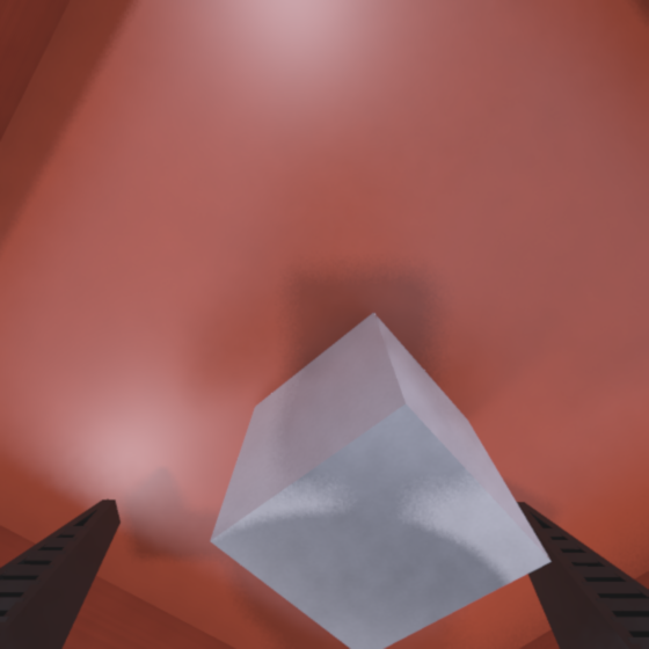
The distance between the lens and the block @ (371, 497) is 6.5 cm.
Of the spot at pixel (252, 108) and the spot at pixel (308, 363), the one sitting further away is the spot at pixel (308, 363).
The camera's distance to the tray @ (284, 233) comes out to 9.3 cm.
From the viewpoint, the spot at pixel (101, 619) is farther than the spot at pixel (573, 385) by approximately 2.1 cm.
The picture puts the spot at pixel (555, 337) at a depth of 10.2 cm.
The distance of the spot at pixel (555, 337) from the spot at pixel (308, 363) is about 6.8 cm.
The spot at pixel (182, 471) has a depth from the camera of 11.9 cm.
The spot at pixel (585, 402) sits 10.9 cm from the camera.
